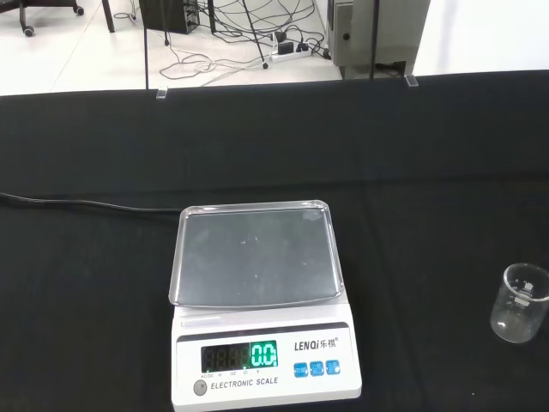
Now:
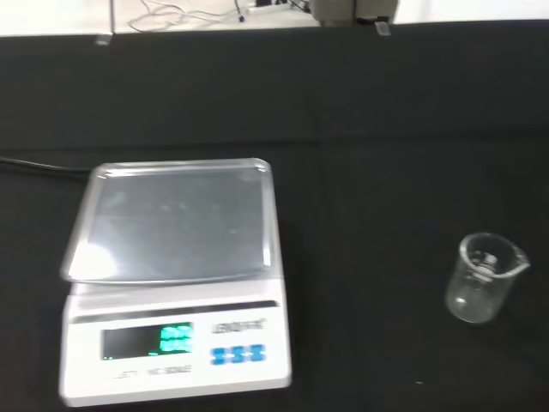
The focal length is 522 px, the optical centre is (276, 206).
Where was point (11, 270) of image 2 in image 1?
[109, 299]
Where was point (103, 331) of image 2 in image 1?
[203, 348]
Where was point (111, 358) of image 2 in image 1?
[211, 371]
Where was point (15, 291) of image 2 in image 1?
[115, 317]
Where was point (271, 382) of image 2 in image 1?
[346, 392]
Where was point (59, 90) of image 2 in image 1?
[130, 141]
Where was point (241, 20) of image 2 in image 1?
[265, 66]
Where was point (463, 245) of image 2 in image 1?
[505, 275]
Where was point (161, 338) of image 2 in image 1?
[252, 354]
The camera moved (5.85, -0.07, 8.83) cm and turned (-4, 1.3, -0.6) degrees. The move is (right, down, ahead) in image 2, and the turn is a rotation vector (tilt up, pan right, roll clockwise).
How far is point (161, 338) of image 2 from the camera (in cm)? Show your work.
In image 1: (252, 354)
Lens distortion: small
Corrected for the turn = (252, 354) rotated by (4, -1.3, 0.6) degrees = (239, 315)
Parallax in x = 239 − 161 = 78 px
Pixels from centre = 239 − 276 = -37 px
Depth = (focal length × move right − pixels from centre × move ahead) ÷ parallax = (522 × 5.85 − (-37) × 8.83) ÷ 78 = (3053.7 − (-326.71)) ÷ 78 = 3380.41 ÷ 78 = 43.3 cm
